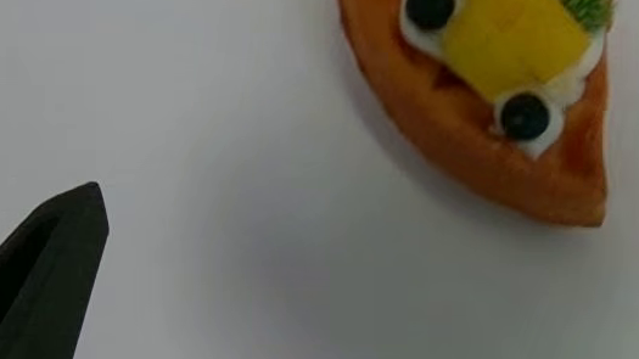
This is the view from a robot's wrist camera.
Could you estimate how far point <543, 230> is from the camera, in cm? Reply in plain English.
Point <543, 230> sits about 25.6 centimetres away.
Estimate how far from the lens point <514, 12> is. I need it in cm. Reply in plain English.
Depth: 19.6 centimetres.
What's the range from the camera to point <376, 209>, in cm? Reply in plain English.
The camera is 25.8 centimetres from point <376, 209>.
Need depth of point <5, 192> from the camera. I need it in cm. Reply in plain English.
25.3 centimetres, roughly.
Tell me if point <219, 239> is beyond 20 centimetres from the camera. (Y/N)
Y
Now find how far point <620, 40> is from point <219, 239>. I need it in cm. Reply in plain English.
Straight line: 15.6 centimetres.
